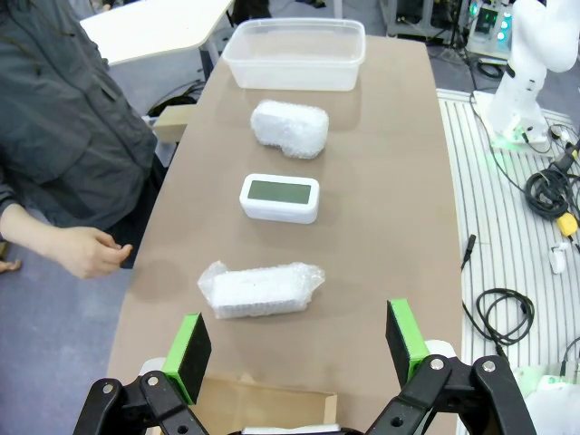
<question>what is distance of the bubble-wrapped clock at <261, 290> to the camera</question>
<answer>Roughly 46.2 centimeters from the viewpoint.</answer>
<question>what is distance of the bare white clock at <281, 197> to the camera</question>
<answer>Roughly 56.9 centimeters from the viewpoint.</answer>
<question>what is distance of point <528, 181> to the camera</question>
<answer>Roughly 72.6 centimeters from the viewpoint.</answer>
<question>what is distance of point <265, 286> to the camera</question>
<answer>Roughly 46.4 centimeters from the viewpoint.</answer>
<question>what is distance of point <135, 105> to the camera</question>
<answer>Roughly 229.7 centimeters from the viewpoint.</answer>
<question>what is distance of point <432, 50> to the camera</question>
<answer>Roughly 217.0 centimeters from the viewpoint.</answer>
